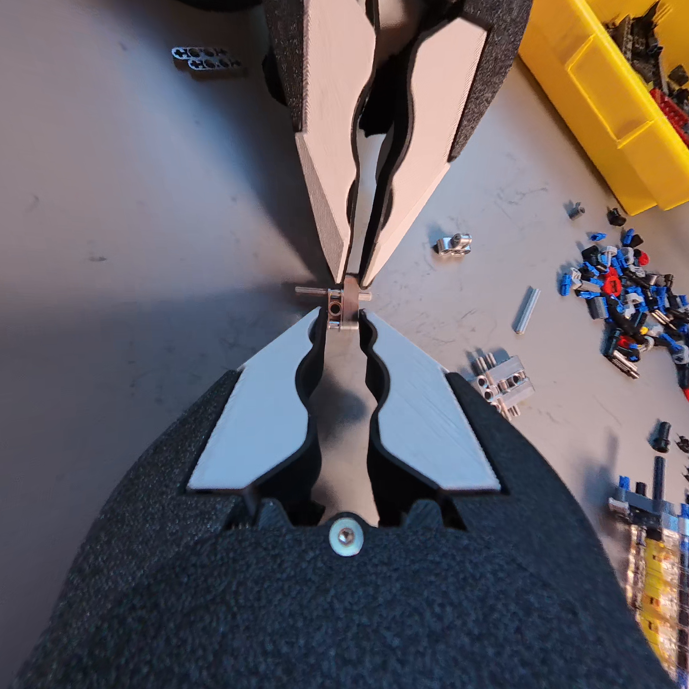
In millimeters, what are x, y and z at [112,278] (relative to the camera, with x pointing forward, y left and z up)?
(131, 101, 29)

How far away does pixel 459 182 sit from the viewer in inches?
8.35

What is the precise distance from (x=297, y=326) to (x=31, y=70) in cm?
17.6

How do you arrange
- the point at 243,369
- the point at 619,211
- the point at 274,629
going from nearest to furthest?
the point at 274,629 < the point at 243,369 < the point at 619,211

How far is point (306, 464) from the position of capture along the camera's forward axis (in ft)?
0.231

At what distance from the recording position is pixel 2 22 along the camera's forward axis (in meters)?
0.141

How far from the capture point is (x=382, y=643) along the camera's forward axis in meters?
0.041

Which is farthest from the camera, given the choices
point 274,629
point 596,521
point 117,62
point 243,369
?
point 596,521

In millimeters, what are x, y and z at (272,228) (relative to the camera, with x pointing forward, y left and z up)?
(160, 39, 62)

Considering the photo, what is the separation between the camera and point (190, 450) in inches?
2.80

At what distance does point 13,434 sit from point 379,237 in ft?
0.528

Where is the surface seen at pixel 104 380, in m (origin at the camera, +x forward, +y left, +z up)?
(0.122, 0.097, -0.015)

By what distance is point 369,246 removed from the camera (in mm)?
143

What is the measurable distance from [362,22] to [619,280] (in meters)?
0.252

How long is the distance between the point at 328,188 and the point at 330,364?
0.080 m

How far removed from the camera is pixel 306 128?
0.113 m

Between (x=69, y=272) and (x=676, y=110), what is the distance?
55.7 centimetres

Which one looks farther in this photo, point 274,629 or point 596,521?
point 596,521

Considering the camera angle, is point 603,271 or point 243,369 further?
point 603,271

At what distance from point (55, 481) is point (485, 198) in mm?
280

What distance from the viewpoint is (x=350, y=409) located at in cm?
15.1

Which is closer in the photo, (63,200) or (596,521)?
(63,200)

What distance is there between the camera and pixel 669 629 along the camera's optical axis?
143 mm
